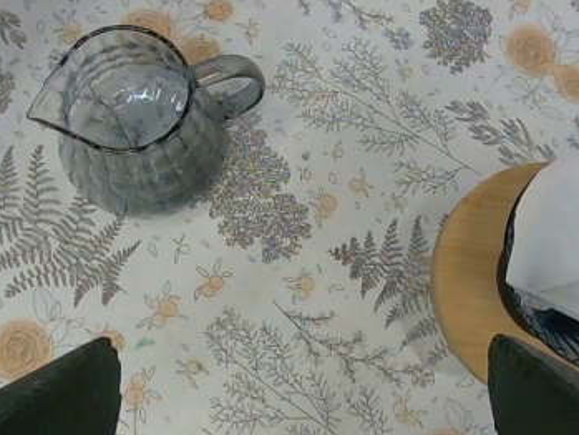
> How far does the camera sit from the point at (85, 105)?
0.464 metres
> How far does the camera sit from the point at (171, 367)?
0.424 metres
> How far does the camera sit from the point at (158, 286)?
0.437 metres
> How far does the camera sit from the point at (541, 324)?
0.264 metres
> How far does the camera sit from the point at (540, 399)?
0.113 metres
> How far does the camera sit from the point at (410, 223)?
0.461 metres
